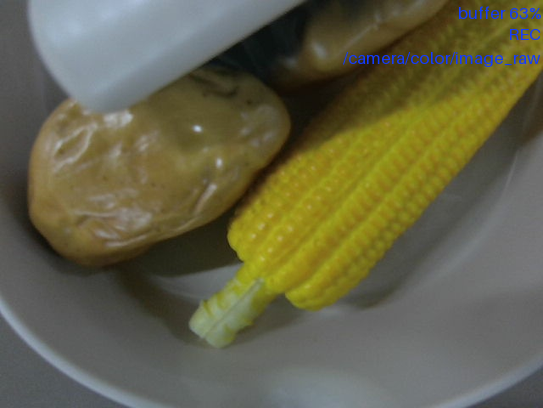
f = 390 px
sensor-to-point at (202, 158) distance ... 0.121 m.
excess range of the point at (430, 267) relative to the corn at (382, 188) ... 0.028 m.
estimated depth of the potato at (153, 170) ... 0.121 m.
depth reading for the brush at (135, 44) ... 0.094 m.
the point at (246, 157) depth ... 0.124 m.
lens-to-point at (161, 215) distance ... 0.125 m.
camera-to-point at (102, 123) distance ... 0.123 m.
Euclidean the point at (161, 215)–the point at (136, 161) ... 0.018 m.
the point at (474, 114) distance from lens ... 0.127 m.
